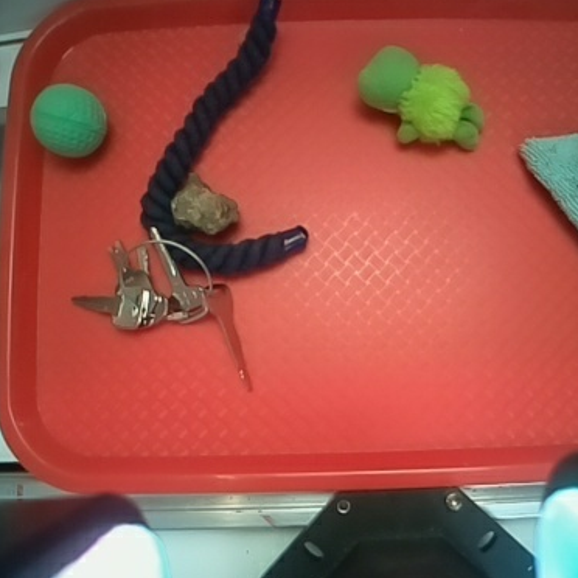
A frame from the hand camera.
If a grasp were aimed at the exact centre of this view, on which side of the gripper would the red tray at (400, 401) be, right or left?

right

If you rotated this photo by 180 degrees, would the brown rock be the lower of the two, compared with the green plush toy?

no

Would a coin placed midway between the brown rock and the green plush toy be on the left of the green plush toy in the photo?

yes

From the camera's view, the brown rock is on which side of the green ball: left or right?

right

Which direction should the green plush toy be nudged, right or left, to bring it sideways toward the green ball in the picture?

left

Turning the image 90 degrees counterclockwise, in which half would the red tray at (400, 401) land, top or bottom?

top

